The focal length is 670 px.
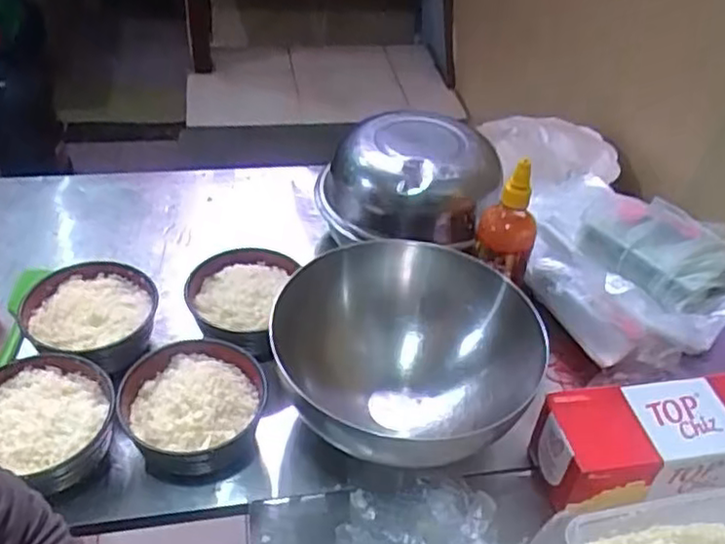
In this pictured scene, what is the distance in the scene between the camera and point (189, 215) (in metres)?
1.01

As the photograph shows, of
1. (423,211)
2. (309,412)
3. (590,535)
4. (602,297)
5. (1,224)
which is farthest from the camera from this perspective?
(1,224)

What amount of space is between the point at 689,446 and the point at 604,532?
0.505 ft

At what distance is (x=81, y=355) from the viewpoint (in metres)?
0.69

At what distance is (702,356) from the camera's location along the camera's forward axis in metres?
0.76

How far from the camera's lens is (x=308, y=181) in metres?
1.14

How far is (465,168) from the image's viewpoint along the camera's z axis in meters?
0.86

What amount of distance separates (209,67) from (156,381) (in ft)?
4.27

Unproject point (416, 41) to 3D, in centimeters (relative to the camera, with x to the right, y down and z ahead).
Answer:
(18.1, -77.0, 224.2)

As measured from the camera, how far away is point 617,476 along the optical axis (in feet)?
2.06

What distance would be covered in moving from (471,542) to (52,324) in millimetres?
488

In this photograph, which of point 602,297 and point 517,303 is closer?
point 517,303

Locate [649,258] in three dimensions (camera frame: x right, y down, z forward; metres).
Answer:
(0.346, -0.016, 0.809)

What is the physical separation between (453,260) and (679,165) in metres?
0.56

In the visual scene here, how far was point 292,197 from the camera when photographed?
3.388 feet

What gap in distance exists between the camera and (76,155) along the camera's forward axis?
2213 millimetres

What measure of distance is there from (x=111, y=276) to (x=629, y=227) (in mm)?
644

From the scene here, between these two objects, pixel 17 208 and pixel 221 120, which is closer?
pixel 17 208

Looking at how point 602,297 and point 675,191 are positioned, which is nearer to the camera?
point 602,297

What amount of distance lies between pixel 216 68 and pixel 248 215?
3.128 feet

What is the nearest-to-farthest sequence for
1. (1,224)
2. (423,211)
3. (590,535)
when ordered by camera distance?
(590,535) → (423,211) → (1,224)

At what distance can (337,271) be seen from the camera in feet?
2.36

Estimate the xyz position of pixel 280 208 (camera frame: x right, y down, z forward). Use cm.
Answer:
(-12.7, -9.9, 103.6)
